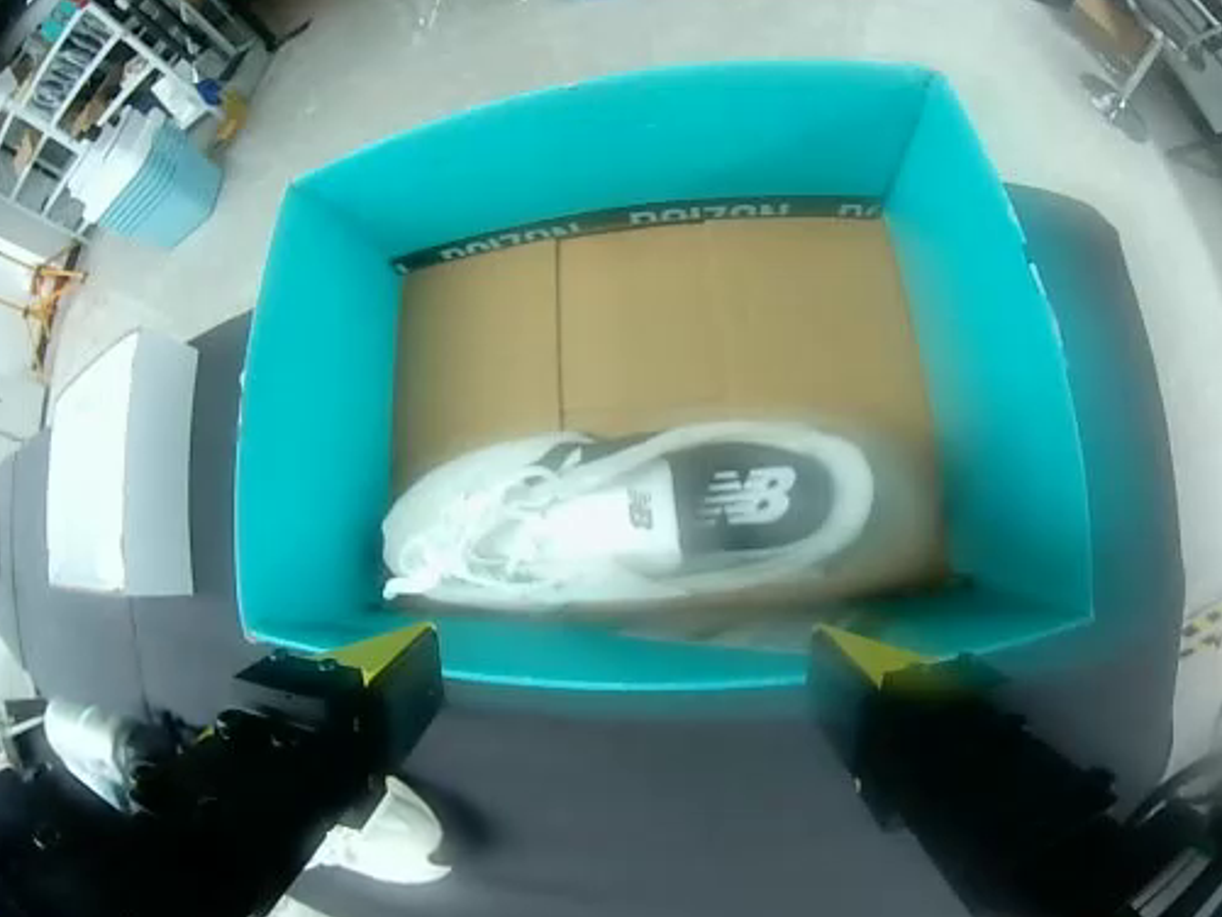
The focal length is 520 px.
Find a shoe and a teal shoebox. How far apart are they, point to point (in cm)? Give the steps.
Shoe: at (552, 520), depth ≈ 25.1 cm
Teal shoebox: at (730, 135), depth ≈ 25.9 cm
Difference in the image plane ≈ 24.0 cm
Depth difference = 25.9 - 25.1 = 0.8 cm
Distance = sqrt(difference in the image plane^2 + depth difference^2) = sqrt(24.0^2 + 0.8^2) = 24.0 cm
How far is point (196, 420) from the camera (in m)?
0.438
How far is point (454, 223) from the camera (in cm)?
33.6
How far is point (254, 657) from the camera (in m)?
0.378
